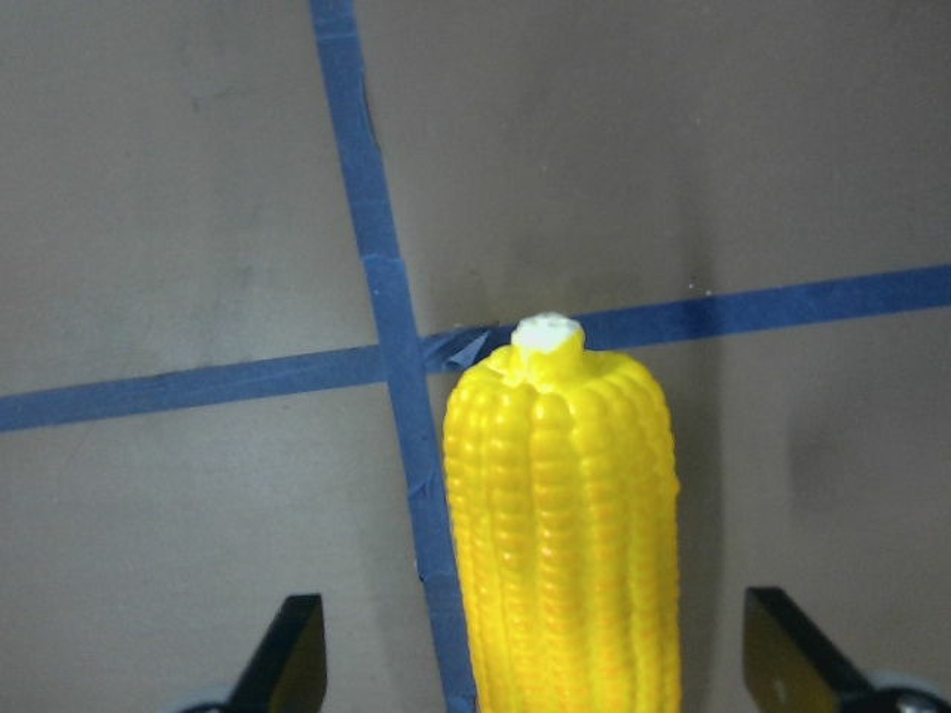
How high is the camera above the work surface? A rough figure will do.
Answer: 6 inches
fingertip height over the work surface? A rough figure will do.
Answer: 1 inch
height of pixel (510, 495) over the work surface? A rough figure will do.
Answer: 2 inches
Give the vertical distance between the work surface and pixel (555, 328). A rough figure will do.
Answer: 1 inch
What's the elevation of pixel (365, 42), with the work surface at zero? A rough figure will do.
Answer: 0 inches
